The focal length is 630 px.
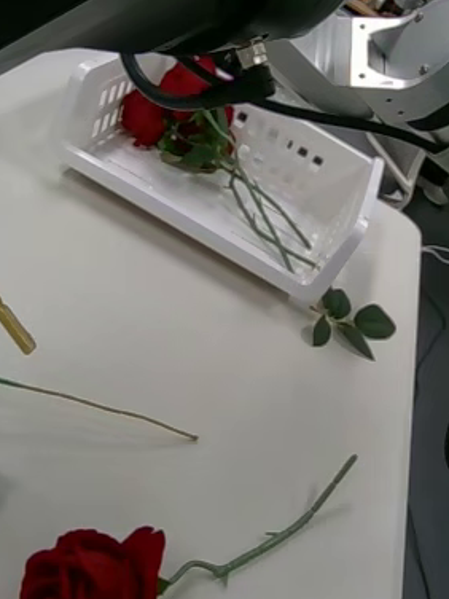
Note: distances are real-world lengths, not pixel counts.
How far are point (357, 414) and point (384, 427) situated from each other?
32mm

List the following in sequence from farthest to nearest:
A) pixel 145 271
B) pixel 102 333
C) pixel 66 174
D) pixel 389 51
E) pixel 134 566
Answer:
pixel 66 174 > pixel 145 271 > pixel 102 333 > pixel 134 566 > pixel 389 51

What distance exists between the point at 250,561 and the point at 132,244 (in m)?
0.361

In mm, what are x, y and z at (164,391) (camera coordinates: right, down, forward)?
(-53, 81, 555)

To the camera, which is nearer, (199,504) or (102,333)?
(199,504)

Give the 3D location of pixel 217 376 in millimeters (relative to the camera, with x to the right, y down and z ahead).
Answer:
(-7, 73, 595)

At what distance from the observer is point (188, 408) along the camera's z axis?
21.68 inches

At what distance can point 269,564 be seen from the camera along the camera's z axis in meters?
0.472

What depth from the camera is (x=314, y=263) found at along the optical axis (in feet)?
2.561

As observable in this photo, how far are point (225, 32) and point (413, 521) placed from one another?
1700 millimetres

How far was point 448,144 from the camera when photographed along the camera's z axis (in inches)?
13.05

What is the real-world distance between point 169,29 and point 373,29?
0.629ft

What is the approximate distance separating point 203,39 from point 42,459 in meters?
0.352

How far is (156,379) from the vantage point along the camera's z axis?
56.1 cm

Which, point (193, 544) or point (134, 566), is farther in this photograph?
point (193, 544)

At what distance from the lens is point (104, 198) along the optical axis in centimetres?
73.2

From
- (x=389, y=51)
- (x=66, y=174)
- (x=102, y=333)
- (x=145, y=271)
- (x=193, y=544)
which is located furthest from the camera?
(x=66, y=174)

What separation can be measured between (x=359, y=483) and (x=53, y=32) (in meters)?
0.509

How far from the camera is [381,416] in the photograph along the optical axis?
2.148 ft

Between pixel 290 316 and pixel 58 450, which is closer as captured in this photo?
pixel 58 450

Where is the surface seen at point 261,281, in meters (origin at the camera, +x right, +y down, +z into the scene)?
(0.044, -0.022, 0.744)

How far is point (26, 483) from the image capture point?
0.439 meters

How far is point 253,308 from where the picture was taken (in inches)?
27.50
